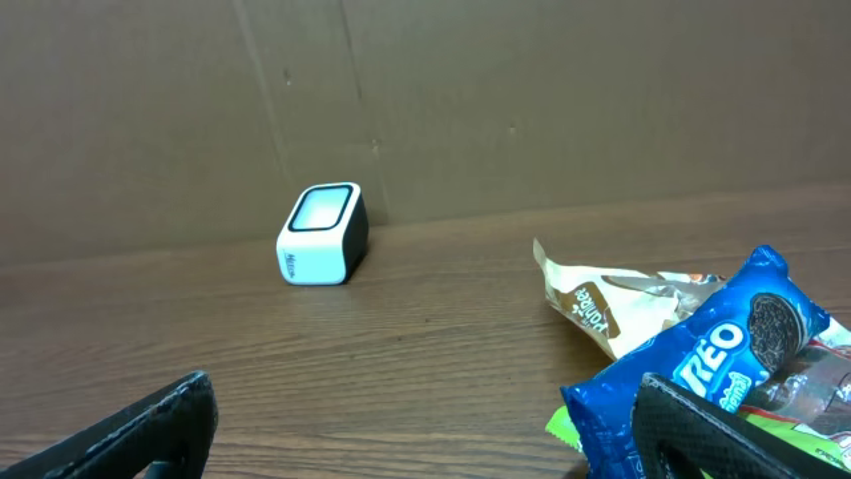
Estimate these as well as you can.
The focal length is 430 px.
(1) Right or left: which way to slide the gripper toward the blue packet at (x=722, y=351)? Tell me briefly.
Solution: That's right.
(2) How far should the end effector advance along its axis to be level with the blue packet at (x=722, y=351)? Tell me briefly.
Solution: The blue packet at (x=722, y=351) is 10.5 centimetres ahead.
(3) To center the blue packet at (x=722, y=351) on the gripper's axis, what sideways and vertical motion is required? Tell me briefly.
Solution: Move the gripper 15.4 centimetres right and 7.4 centimetres down.
